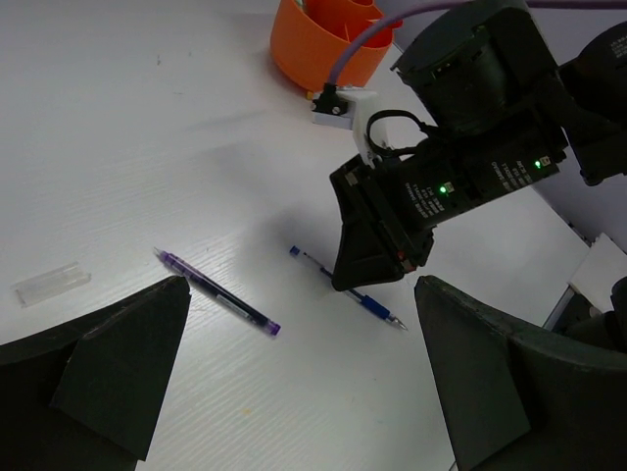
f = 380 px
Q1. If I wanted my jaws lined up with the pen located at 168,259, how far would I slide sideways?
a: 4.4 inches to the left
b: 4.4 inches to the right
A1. a

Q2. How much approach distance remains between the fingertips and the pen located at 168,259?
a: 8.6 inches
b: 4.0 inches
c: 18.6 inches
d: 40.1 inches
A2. b

